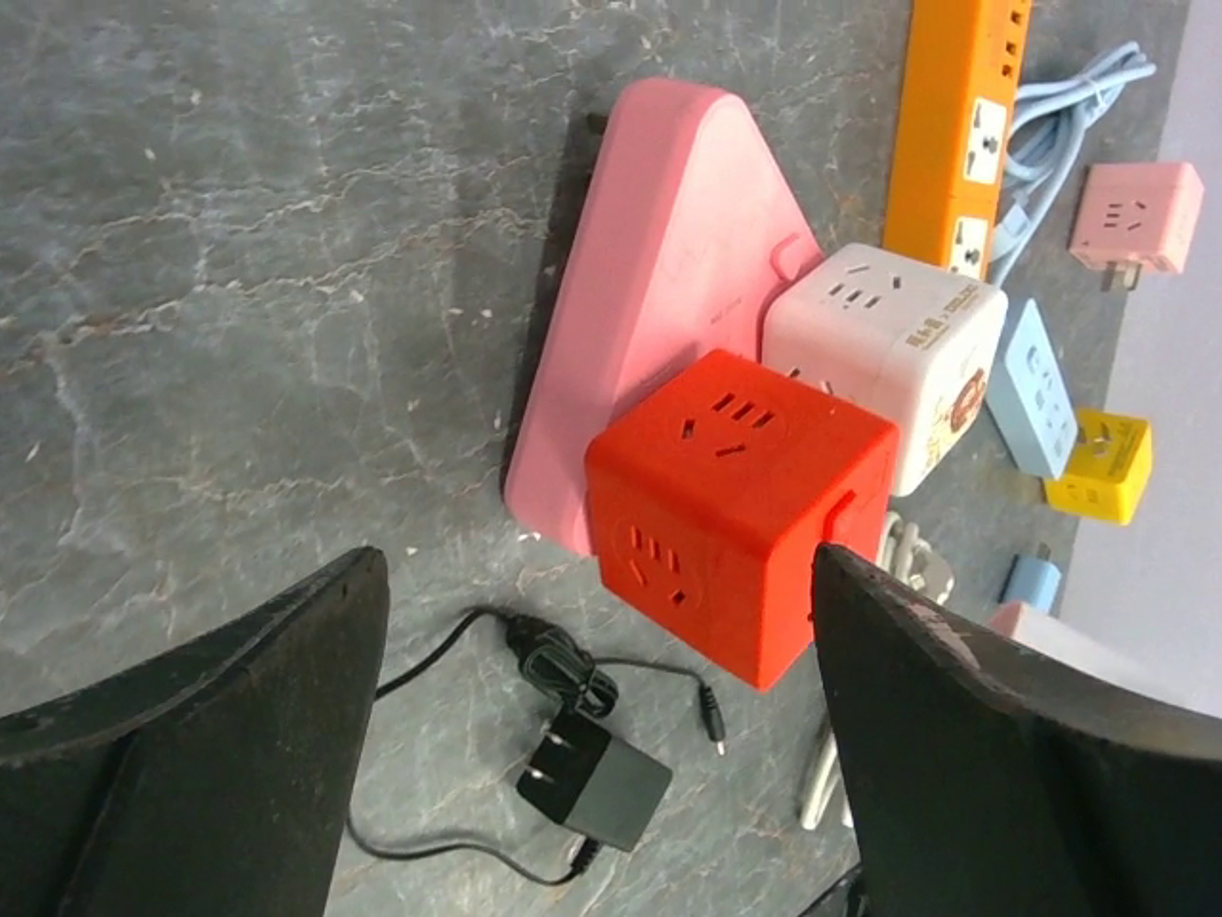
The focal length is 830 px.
Prompt: Viewed upside down, would the red cube socket look lower in the photo than the black plug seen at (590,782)?
Response: yes

Prompt: After turning the printed photo 180 degrees, which side of the white charger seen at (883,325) is the black plug on, left or right?
Response: right

Prompt: Suppose someone exchanges the positions of the black plug and the white charger; where would the black plug sit relative to the white charger in the photo, left or right?
Response: right

